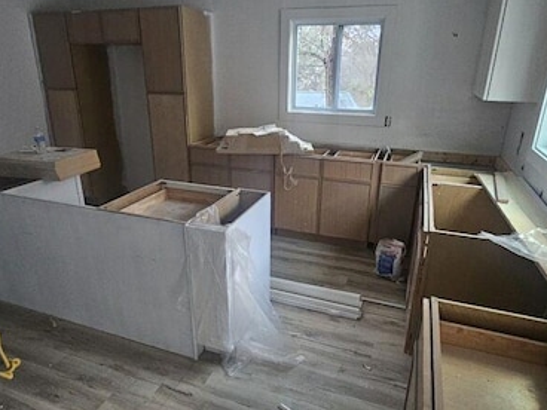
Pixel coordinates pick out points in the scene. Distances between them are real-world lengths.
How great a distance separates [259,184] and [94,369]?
210cm

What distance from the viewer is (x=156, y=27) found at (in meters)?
3.49

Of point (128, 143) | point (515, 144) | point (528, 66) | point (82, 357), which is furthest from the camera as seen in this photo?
point (128, 143)

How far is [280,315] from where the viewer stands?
254 cm

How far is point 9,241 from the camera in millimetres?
2274

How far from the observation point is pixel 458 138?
3.42 m

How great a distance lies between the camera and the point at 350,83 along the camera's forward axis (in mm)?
3616

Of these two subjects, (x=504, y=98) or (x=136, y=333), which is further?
(x=504, y=98)

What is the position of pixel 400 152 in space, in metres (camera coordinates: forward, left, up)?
(3.57, -1.17, 0.49)

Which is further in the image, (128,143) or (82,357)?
(128,143)

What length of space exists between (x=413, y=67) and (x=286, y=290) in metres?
2.21

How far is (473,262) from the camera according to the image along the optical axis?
6.25ft

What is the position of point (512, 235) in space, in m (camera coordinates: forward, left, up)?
(1.83, -1.12, -0.14)

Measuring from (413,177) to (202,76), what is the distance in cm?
224

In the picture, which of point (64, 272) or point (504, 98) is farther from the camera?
point (504, 98)

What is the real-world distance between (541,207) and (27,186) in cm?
306

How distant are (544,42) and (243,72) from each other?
97.2 inches

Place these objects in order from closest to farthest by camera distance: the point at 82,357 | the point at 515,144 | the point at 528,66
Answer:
1. the point at 82,357
2. the point at 528,66
3. the point at 515,144

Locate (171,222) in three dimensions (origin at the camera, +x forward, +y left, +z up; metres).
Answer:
(1.85, 0.50, -0.08)

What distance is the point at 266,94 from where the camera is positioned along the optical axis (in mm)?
3834

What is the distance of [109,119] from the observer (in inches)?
175

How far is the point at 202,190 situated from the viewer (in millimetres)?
2354

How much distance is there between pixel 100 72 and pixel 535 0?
4.00 metres
